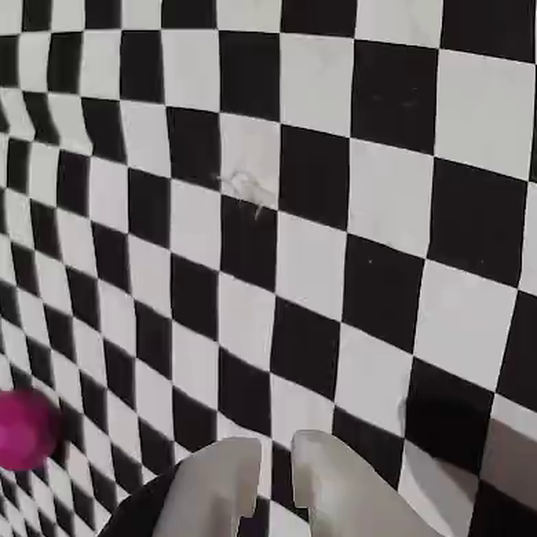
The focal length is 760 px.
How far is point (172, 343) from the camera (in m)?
0.212
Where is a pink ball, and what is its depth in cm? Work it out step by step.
Pixel: (17, 427)
Edge pixels: (17, 390), (17, 470)
Span in the image = 470 - 390 = 80 px
Physical span ≈ 3.2 cm
Depth = focal length * physical span / span in the image = 760 * 3.2 / 80 = 30.4 cm
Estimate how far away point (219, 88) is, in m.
0.168
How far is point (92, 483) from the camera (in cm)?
28.9
